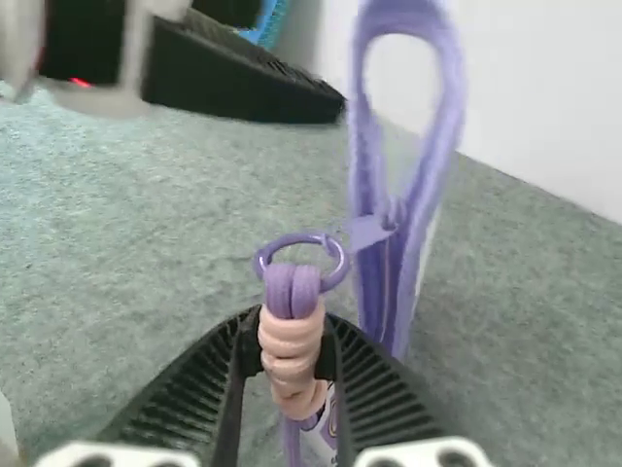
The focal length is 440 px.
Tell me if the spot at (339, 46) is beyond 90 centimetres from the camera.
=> no
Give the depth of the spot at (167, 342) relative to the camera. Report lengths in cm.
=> Looks like 30 centimetres.
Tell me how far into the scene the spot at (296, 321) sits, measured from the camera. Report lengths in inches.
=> The spot at (296, 321) sits about 4 inches away.
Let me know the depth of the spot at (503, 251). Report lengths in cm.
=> About 41 centimetres from the camera.
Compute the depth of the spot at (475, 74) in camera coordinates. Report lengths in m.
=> The spot at (475, 74) sits about 0.49 metres away.
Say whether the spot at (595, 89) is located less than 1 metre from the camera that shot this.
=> yes
